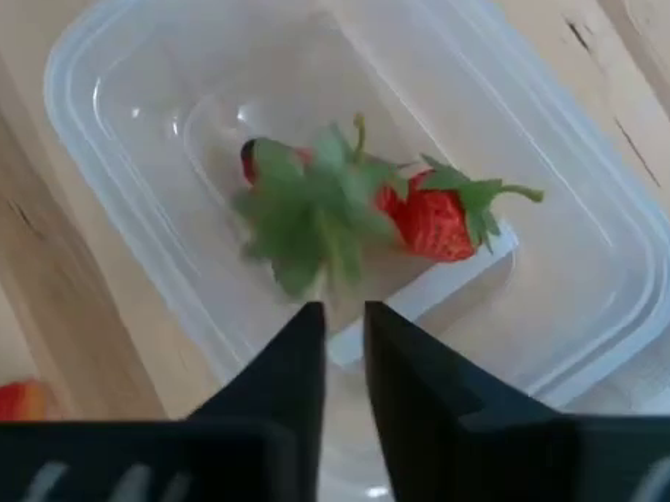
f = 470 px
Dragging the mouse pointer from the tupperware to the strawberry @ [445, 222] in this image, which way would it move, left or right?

Right.

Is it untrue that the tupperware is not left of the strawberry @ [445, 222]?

Yes.

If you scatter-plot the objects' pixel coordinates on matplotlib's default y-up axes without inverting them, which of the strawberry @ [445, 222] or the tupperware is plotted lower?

The tupperware.

